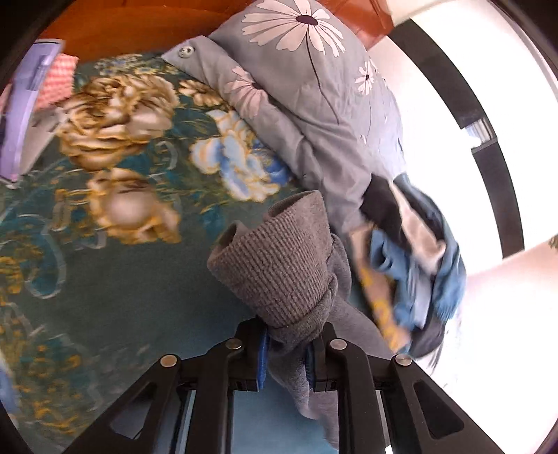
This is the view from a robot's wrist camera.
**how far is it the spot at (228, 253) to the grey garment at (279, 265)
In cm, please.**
That's roughly 1.9 cm.

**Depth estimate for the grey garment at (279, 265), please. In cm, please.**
Its depth is about 7.7 cm.

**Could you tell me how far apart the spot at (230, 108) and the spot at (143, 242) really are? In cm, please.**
About 29.5 cm, straight-line.

